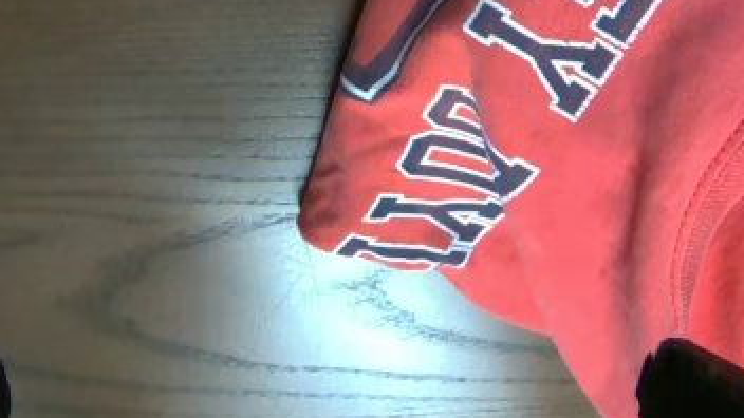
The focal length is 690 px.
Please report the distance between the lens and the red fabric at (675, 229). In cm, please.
Around 20.1 cm.
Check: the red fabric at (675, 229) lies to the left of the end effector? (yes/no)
No.
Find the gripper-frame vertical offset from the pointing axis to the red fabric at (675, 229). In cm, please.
Down by 4.1 cm.
